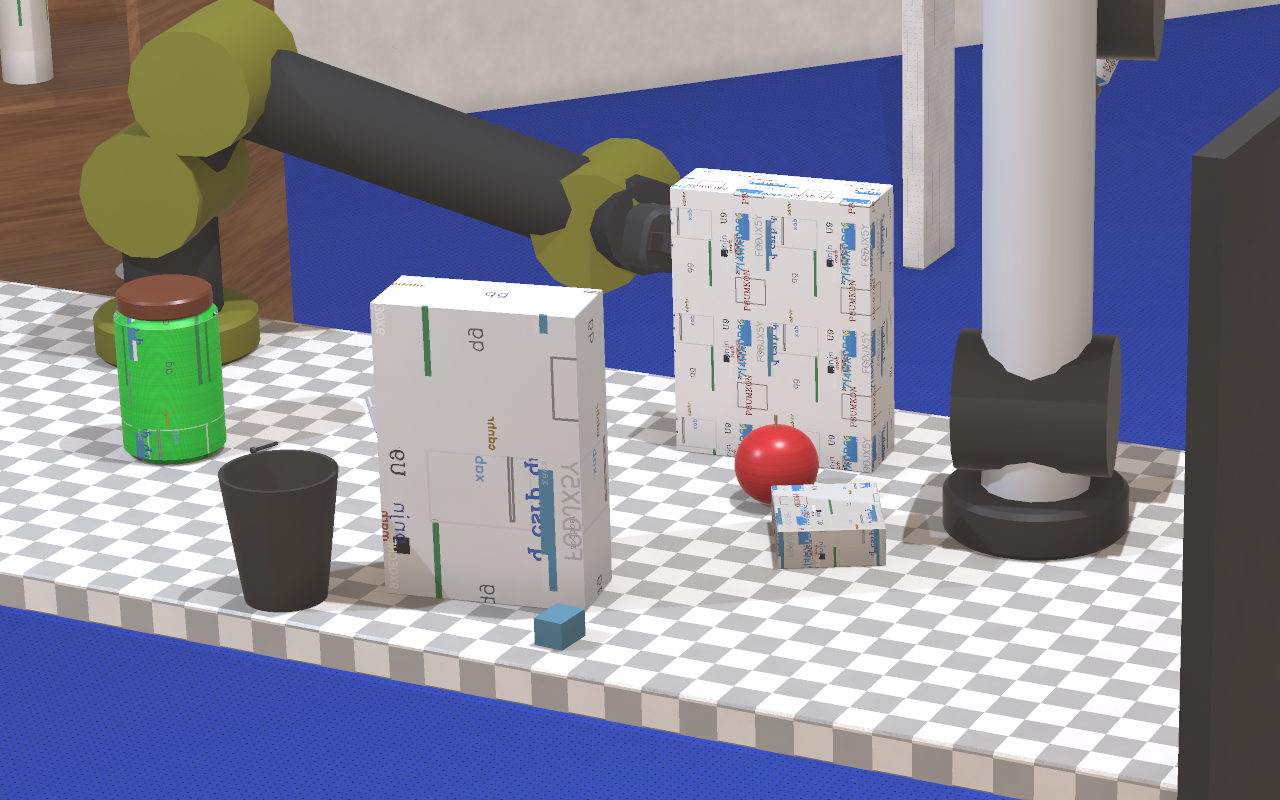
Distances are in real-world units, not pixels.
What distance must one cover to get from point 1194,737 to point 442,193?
1.042 m

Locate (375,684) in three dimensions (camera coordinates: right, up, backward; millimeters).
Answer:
(-300, -323, -4257)

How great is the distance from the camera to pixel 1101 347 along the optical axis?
2656 mm

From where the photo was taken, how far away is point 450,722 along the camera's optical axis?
13.631 feet

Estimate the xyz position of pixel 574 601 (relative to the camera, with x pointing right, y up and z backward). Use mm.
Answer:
(-45, -140, -2601)

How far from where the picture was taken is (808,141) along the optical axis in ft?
20.721

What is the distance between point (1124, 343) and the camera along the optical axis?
5.296 metres

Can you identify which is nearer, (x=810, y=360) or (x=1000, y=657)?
(x=1000, y=657)

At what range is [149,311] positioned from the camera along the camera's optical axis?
2855 millimetres

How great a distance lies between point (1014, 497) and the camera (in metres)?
2.684

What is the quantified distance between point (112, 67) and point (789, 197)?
1903 mm

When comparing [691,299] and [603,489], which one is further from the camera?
[691,299]

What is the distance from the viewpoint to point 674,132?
639.1cm

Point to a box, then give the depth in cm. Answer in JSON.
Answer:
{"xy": [492, 441], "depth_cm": 257.8}

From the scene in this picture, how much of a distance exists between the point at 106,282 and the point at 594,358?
2.201 metres

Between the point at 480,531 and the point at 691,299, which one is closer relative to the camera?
the point at 480,531

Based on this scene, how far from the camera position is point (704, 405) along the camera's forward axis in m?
2.875

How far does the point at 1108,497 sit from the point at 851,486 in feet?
0.616
